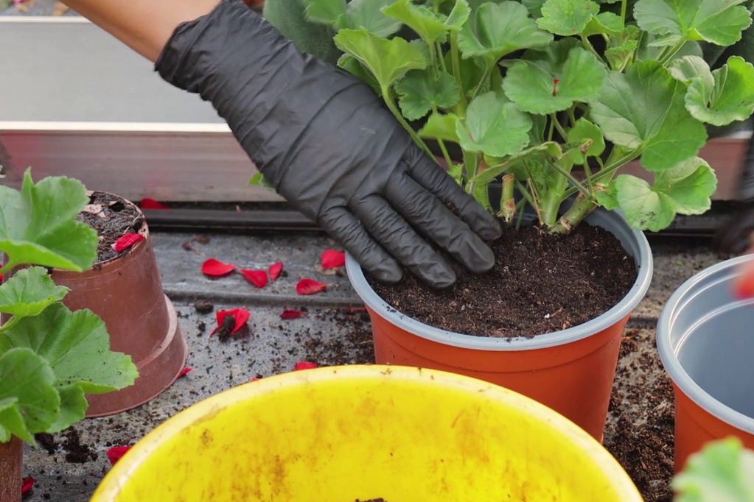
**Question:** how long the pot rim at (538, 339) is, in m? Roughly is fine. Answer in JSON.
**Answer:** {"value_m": 0.15}

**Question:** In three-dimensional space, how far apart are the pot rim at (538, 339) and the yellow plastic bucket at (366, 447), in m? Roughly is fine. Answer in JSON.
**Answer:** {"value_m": 0.11}

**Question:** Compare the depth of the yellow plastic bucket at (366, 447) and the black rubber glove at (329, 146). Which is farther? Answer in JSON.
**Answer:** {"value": "black rubber glove"}

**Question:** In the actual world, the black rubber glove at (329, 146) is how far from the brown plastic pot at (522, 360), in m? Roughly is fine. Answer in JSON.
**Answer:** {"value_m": 0.17}

